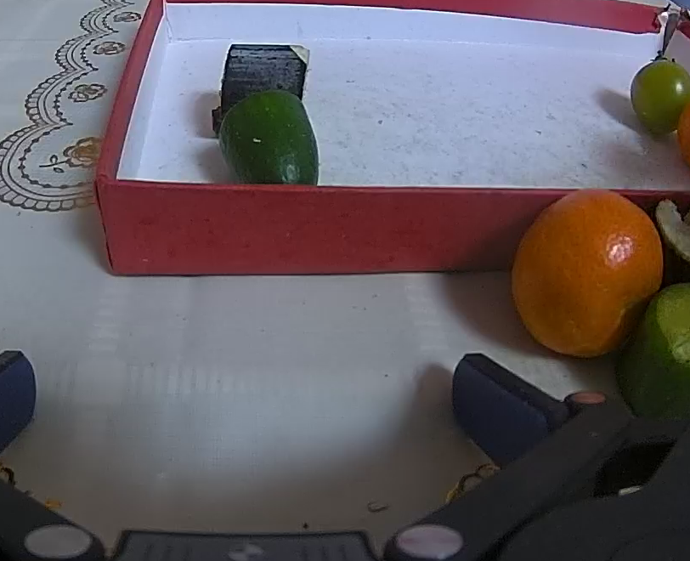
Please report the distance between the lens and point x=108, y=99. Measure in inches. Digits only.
10.1

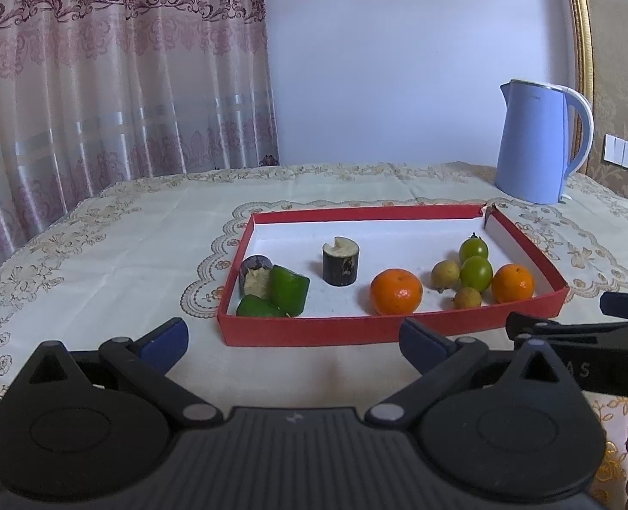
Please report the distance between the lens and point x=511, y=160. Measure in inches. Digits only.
19.9

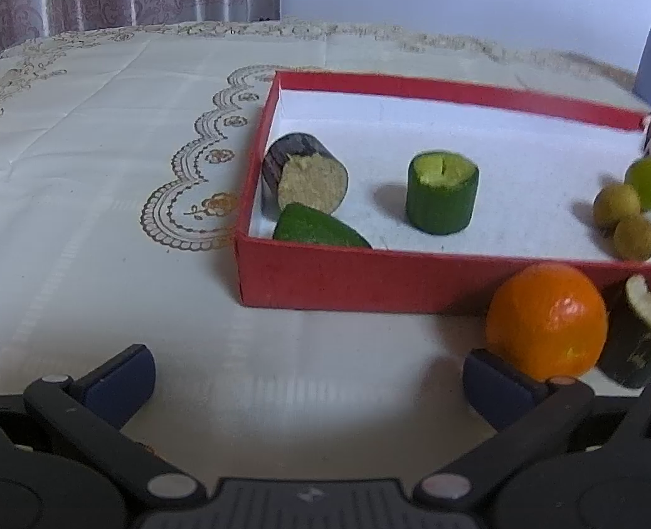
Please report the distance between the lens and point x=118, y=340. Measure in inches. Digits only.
6.3

